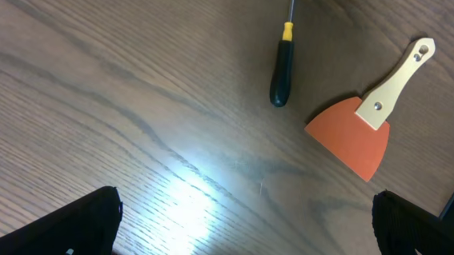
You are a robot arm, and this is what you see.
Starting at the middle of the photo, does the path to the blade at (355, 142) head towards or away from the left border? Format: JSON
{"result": "away from"}
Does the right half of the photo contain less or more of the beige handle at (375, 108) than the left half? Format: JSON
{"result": "more"}
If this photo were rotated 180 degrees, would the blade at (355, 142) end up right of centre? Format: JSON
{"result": "no"}
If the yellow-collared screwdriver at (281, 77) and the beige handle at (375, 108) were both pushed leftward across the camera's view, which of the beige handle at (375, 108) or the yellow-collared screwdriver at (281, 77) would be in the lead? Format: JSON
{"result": "the yellow-collared screwdriver"}
